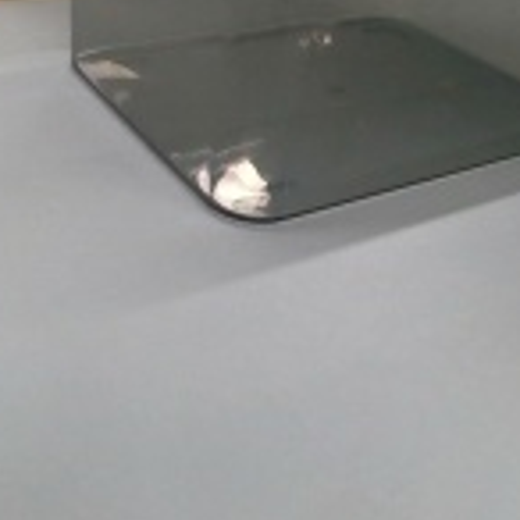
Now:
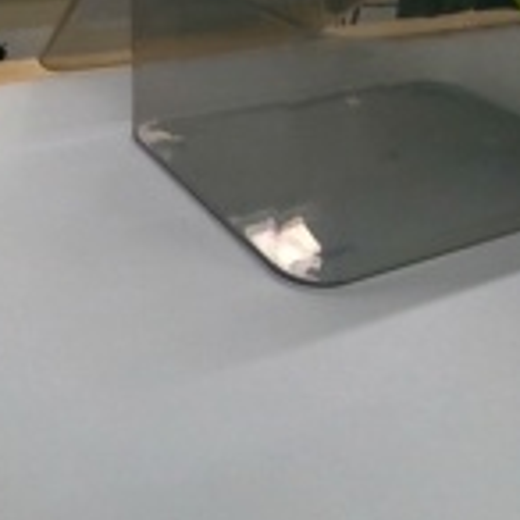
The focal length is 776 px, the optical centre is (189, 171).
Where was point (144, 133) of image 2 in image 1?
[83, 63]
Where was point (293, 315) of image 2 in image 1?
[230, 251]
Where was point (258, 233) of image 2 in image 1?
[197, 167]
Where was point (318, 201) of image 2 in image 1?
[263, 136]
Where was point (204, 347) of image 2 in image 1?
[137, 283]
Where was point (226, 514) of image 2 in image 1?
[149, 453]
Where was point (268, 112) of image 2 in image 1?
[210, 40]
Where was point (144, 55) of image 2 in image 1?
out of view
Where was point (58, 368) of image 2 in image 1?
out of view
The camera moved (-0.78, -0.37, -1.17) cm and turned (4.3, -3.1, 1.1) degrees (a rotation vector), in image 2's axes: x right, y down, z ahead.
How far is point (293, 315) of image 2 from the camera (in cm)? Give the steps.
Match in image 1: (230, 251)
Lens distortion: small
Without the rotation = (230, 251) rotated by (-4.3, 3.1, -1.1) degrees = (275, 310)
Disparity in x = 275 − 293 = -18 px
Pixels from centre = 275 − 189 = 86 px
Depth = (focal length × move right − pixels from centre × move ahead) / disparity = (776 × (-0.78) − 86 × (-1.17)) / (-18) = (-605.28 − (-100.62)) / (-18) = -504.66 / (-18) = 28.0 cm
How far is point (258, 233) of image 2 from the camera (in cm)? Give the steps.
Match in image 1: (197, 167)
Lens distortion: small
Without the rotation = (197, 167) rotated by (-4.3, 3.1, -1.1) degrees = (240, 225)
Disparity in x = 240 − 258 = -18 px
Pixels from centre = 240 − 189 = 51 px
Depth = (focal length × move right − pixels from centre × move ahead) / disparity = (776 × (-0.78) − 51 × (-1.17)) / (-18) = (-605.28 − (-59.67)) / (-18) = -545.61 / (-18) = 30.3 cm
